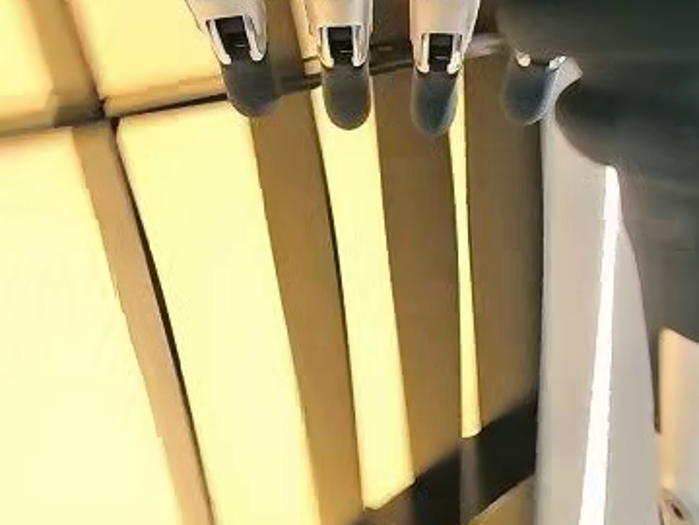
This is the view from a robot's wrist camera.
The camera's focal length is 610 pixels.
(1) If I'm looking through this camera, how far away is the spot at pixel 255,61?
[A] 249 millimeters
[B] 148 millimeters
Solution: B
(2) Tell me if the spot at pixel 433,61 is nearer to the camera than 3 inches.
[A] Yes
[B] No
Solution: B
